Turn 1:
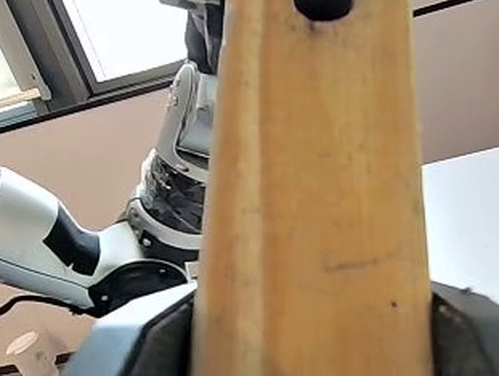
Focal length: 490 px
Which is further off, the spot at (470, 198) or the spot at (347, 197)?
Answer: spot at (470, 198)
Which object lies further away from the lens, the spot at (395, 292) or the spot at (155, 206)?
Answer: spot at (155, 206)
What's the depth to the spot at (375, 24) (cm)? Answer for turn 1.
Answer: 10.6
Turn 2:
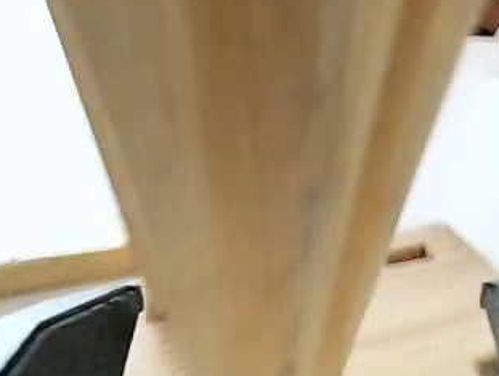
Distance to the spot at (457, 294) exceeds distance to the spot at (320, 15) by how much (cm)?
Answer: 18.6
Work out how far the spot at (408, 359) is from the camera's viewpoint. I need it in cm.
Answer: 21.0
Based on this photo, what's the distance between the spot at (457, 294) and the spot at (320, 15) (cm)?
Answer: 22.7
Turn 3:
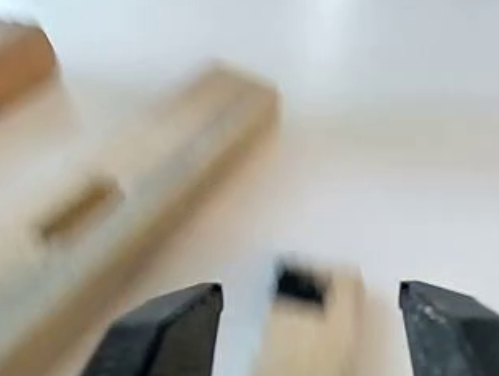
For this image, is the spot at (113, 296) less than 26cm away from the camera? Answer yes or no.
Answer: yes
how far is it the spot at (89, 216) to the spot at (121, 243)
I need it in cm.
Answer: 1.3
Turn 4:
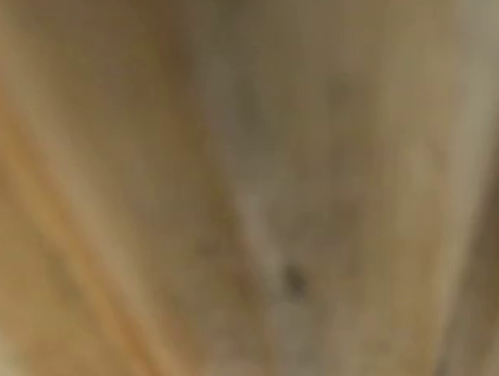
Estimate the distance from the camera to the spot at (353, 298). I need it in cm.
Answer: 4.6
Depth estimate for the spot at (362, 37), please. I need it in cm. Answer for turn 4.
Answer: 4.1
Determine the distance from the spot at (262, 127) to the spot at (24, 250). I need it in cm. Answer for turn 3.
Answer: 10.2
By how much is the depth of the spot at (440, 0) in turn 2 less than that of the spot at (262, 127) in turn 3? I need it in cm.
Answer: 13.6
